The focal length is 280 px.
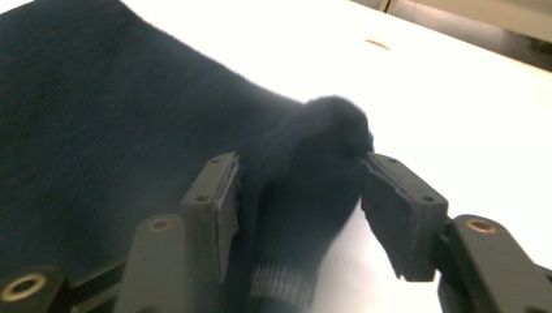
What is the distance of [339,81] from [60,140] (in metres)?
0.194

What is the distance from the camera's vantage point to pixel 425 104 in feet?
0.715

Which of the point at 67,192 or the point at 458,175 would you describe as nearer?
the point at 67,192

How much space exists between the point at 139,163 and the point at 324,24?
245 mm

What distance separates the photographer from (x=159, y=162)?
165mm

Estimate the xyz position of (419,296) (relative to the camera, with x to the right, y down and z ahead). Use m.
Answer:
(0.072, 0.069, 0.139)

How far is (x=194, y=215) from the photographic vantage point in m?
0.073

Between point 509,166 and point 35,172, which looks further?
point 509,166

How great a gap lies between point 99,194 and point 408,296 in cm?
16.7

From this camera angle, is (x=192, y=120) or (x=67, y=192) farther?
(x=192, y=120)

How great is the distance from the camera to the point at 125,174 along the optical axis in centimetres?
16.1

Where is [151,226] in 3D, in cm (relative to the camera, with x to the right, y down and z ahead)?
(-3.0, 1.7, 6.8)

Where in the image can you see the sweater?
[306,162]

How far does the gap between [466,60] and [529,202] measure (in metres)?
0.176

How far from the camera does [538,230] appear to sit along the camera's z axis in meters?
0.165

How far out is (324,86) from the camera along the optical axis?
0.220m

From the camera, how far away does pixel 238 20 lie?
26.2 cm

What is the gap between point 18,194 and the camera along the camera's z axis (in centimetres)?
14.0
